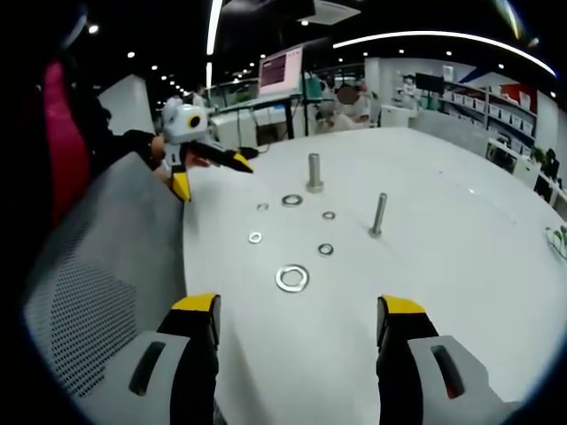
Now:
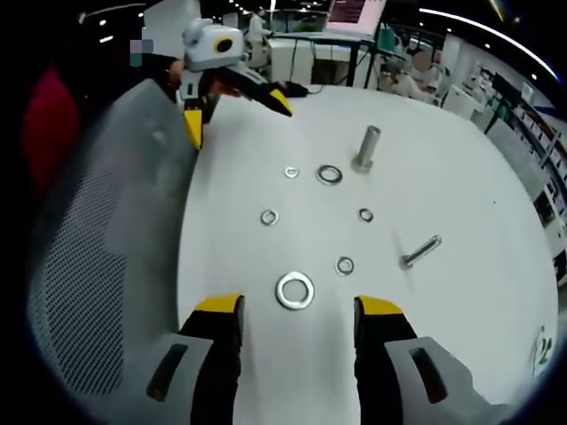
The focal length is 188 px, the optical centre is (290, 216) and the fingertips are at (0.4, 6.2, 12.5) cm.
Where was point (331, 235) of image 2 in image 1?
[307, 235]
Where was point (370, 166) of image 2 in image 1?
[322, 184]
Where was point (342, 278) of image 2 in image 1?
[326, 258]
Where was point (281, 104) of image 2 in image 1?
[243, 164]
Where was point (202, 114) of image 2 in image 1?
[186, 176]
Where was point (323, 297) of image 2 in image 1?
[316, 276]
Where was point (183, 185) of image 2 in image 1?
[177, 237]
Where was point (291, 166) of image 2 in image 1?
[261, 202]
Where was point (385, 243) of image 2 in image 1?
[352, 226]
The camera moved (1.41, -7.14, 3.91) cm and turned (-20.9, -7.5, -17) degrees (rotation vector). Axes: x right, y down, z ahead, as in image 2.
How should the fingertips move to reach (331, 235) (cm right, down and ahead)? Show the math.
In image 1: (307, 235)
Lens distortion: small
Corrected for the turn = (307, 235) rotated by (20.9, 7.5, 17) degrees = (337, 174)
Disparity in y = 174 - 235 = -61 px
Pixels from centre = 174 - 216 = -42 px
Depth = (focal length * move down - pixels from centre * move ahead) / disparity = (188 * (-7.14) - (-42) * 3.91) / (-61) = (-1342.32 - (-164.22)) / (-61) = -1178.1 / (-61) = 19.3 cm
Right of the camera ~ 4.4 cm
Down from the camera ~ 2.0 cm
Offset = (right, down, depth) - fingertips = (4.4, 2.0, 19.3) - (0.4, 6.2, 12.5) = (4.0, -4.2, 6.8) cm
Between the fingers? no
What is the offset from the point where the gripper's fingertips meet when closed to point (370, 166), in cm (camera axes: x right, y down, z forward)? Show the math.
In image 1: (322, 184)
Lens distortion: too large to triangulate
Estimated depth ~ 23.5 cm
Right of the camera ~ 11.1 cm
Down from the camera ~ -7.0 cm
Offset = (right, down, depth) - fingertips = (11.1, -7.0, 23.5) - (0.4, 6.2, 12.5) = (10.7, -13.2, 11.0) cm
Between the fingers? no
